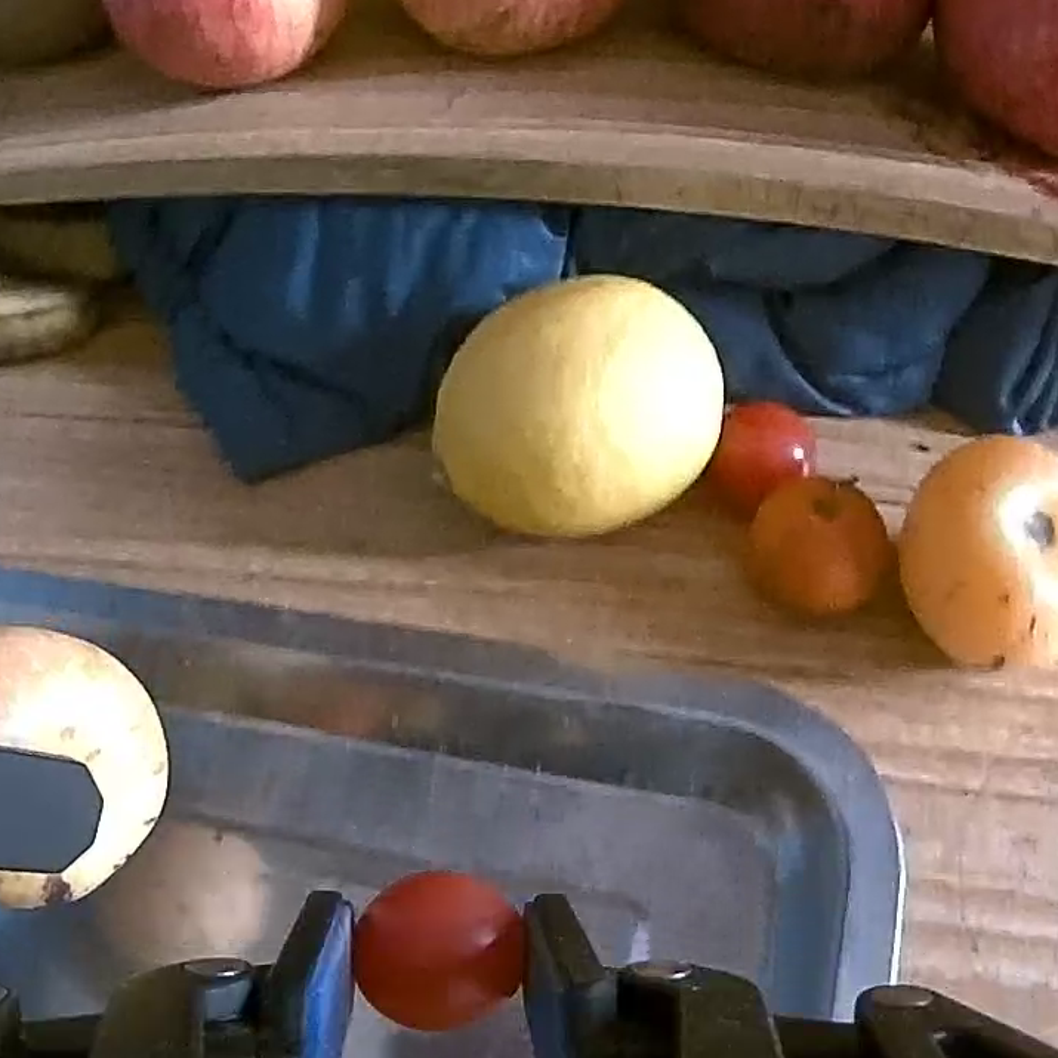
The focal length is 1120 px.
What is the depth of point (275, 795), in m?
0.222
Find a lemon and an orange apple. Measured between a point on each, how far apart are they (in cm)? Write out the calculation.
Lemon: at (576, 416), depth ~ 21.1 cm
Orange apple: at (1003, 530), depth ~ 19.5 cm
Offset across the image ~ 8.5 cm
Depth offset = 21.1 - 19.5 = 1.6 cm
Total distance = sqrt(offset across the image**2 + depth offset**2) = sqrt(8.5**2 + 1.6**2) = 8.6 cm
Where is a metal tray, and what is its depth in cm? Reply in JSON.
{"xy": [716, 824], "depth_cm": 20.7}
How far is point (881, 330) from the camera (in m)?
0.244
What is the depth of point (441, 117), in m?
0.239
